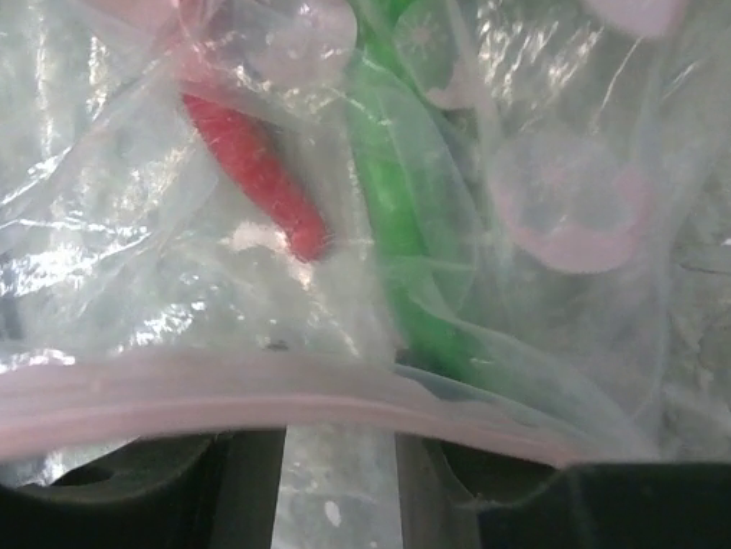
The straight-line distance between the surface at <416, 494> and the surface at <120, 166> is 163 mm.
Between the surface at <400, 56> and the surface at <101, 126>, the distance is 110 mm.
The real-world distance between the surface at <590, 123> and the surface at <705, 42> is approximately 27 mm.
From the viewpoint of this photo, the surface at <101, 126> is 206 mm away.
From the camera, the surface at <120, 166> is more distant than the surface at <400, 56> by 53 mm.
